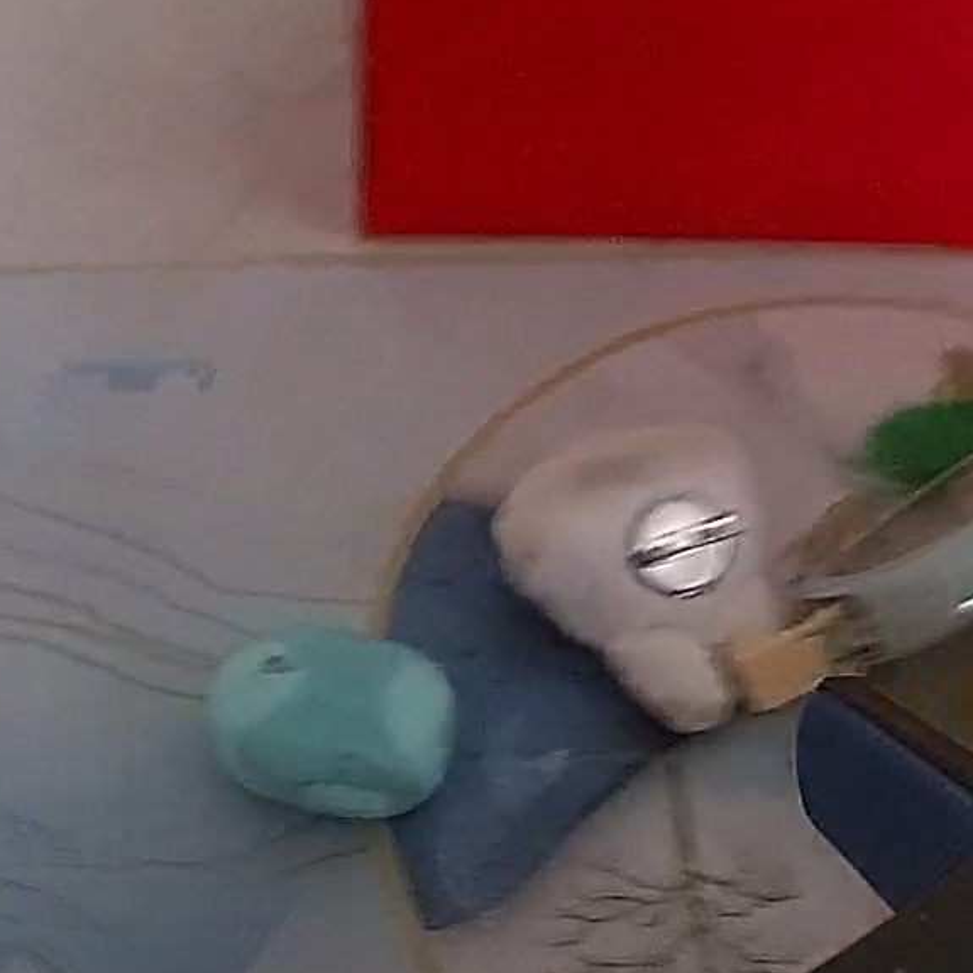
(1) quick one: does the open red cardboard box seen at column 831, row 73 move right or left to get to the white tooth-shaped plush seen at column 654, row 572?
Solution: left
(2) Estimate the width of the white tooth-shaped plush seen at column 654, row 572: is it above 3 cm? (yes/no)
Solution: Yes.
(3) To reach the white tooth-shaped plush seen at column 654, row 572 in this image, which way should the open red cardboard box seen at column 831, row 73 go vertically?
Solution: down
